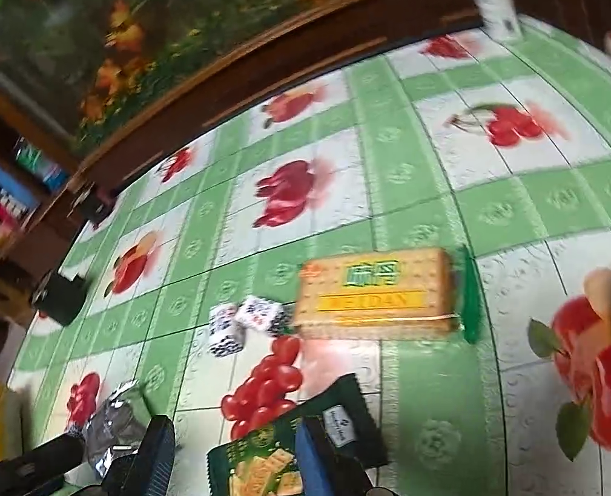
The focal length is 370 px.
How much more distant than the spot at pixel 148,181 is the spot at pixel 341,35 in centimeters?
42.2 cm
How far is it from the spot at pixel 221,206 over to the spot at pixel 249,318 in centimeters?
17.6 cm
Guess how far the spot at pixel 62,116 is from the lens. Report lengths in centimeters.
117.0 cm
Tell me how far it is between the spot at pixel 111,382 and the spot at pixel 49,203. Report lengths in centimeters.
134.1 cm
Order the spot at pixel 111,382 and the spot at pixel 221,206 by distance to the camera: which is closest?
the spot at pixel 111,382
